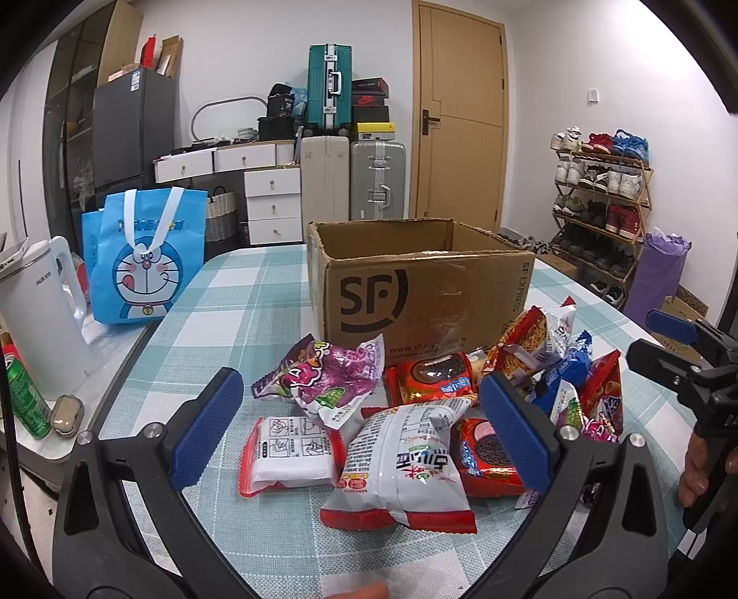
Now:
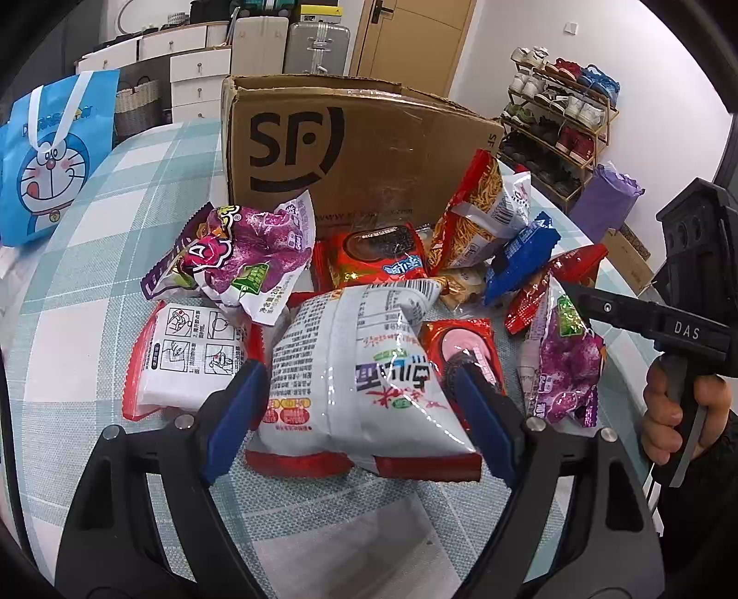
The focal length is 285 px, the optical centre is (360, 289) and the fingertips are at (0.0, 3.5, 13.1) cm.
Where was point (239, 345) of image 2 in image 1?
[325, 436]
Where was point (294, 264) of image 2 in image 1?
[365, 389]
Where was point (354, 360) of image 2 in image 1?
[397, 451]
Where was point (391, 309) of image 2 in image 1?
[424, 420]
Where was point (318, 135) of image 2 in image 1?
[389, 291]
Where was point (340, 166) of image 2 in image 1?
[406, 311]
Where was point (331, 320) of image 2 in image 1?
[387, 427]
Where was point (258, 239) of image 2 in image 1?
[341, 369]
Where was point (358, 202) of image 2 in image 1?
[422, 336]
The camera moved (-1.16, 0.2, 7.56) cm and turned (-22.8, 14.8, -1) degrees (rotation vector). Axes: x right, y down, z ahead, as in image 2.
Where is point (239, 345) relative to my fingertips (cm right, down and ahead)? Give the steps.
Same point in image 1: (325, 436)
Lens distortion: too large to triangulate
Depth by eye ≈ 15.2 cm
Right of the camera ≈ -7.0 cm
Down from the camera ≈ 3.2 cm
Offset = (right, down, depth) − fingertips = (-7.0, 3.2, 15.2) − (0.0, 3.5, 13.1) = (-7.0, -0.3, 2.1) cm
Would the fingertips close on that exact spot? no
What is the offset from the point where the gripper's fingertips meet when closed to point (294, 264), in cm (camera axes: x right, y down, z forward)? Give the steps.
Same point in image 1: (365, 389)
Lens distortion: small
Corrected for the turn = (365, 389) rotated by (22.8, -14.8, 1) degrees = (290, 272)
Shift in y = 272 − 264 = 8 px, too small to triangulate
Depth by eye ≈ 16.7 cm
Right of the camera = (x − centre x) × depth / focal length = (294 − 360) × 16.7 / 285 = -3.9 cm
Down from the camera = (y − centre y) × depth / focal length = (264 − 289) × 16.7 / 285 = -1.5 cm
Offset = (right, down, depth) − fingertips = (-3.9, -1.5, 16.7) − (0.0, 3.5, 13.1) = (-3.9, -5.0, 3.6) cm
Would the fingertips close on that exact spot? no
